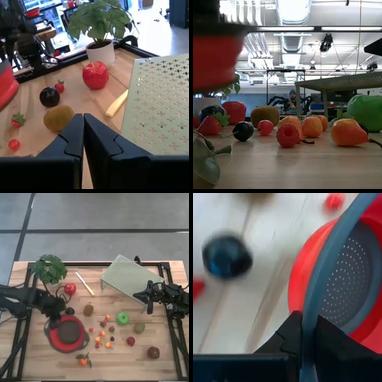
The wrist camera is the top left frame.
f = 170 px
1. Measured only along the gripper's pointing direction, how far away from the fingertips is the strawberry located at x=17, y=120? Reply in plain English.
Approx. 295 mm.
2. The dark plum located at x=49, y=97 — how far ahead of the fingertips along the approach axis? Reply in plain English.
347 mm.
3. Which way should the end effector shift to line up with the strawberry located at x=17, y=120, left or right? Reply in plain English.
Going by the photo, left.
